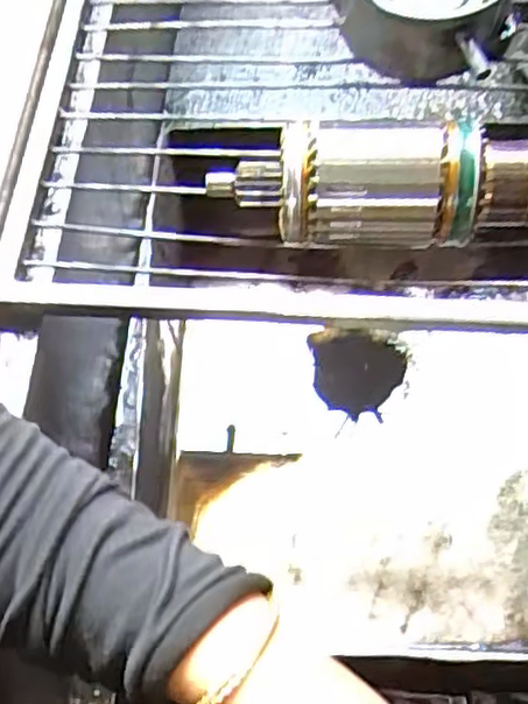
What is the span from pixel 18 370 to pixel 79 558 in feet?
0.499

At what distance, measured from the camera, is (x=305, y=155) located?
1.164 feet

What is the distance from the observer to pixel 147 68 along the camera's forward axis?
46.2 centimetres

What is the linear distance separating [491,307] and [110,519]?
20.3 centimetres

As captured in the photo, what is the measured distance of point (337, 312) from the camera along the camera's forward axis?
1.215 feet

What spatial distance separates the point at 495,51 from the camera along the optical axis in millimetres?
445

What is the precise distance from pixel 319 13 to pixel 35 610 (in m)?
0.375

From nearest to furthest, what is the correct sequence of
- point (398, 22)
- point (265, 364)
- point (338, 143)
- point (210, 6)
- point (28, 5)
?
point (338, 143) → point (398, 22) → point (210, 6) → point (265, 364) → point (28, 5)

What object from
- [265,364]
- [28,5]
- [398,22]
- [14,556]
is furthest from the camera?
[28,5]

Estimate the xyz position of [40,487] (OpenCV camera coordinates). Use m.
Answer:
(-0.078, 0.048, 0.261)

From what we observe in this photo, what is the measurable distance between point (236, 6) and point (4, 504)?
0.355 m

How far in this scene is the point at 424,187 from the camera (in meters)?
0.358

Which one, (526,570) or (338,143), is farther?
(526,570)

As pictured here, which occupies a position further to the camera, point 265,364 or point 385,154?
point 265,364

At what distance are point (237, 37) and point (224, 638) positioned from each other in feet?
1.191

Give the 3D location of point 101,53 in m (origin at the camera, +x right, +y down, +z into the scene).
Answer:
(-0.101, -0.185, 0.478)

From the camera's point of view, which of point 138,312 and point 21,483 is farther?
point 138,312

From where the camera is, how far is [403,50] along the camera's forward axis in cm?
41.9

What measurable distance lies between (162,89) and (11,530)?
29.6cm

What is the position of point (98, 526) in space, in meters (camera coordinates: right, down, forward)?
(-0.058, 0.061, 0.262)

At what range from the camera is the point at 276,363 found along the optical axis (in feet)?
2.465

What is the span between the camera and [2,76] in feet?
4.588

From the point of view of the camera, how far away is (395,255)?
1.275 feet
